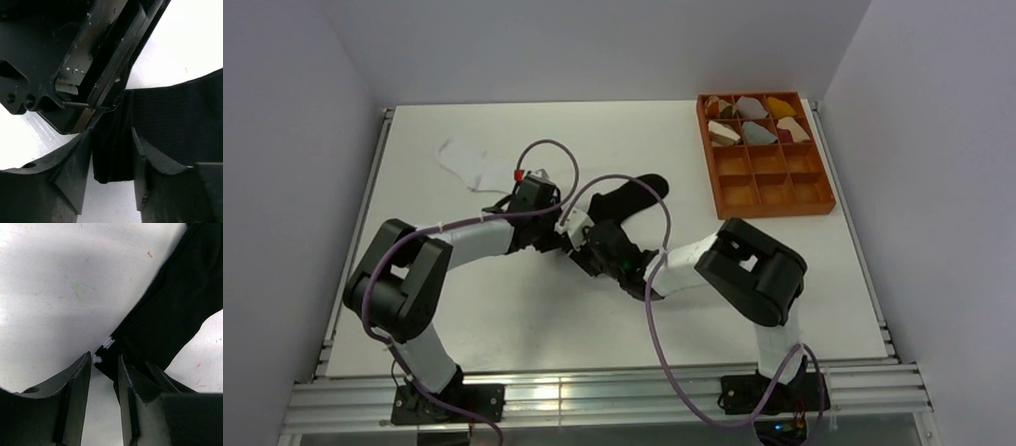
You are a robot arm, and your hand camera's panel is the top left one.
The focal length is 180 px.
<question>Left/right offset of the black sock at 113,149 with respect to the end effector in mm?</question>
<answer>right 3 mm</answer>
